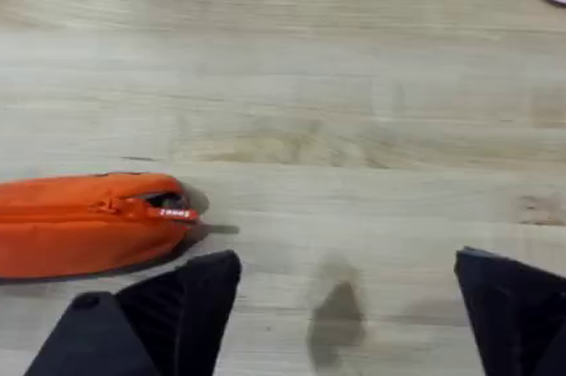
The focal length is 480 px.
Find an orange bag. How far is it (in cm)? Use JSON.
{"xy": [69, 226], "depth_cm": 34.8}
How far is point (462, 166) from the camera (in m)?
0.429
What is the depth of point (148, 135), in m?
0.455
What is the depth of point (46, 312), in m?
0.424
